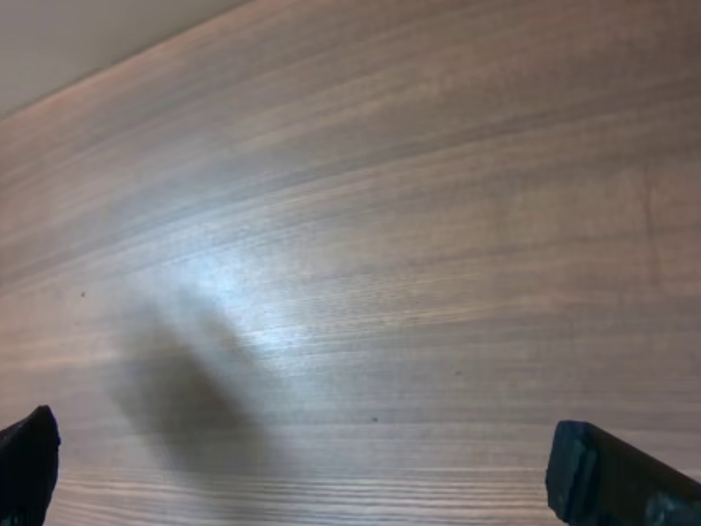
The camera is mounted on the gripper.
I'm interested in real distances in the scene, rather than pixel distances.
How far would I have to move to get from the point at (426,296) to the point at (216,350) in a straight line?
About 9.0 inches
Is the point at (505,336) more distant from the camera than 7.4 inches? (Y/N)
Y
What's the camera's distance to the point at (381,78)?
About 19.9 inches
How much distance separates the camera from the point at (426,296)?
About 18.2 inches
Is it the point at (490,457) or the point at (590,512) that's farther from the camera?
The point at (490,457)
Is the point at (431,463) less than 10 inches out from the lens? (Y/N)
N
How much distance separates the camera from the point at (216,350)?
About 21.3 inches
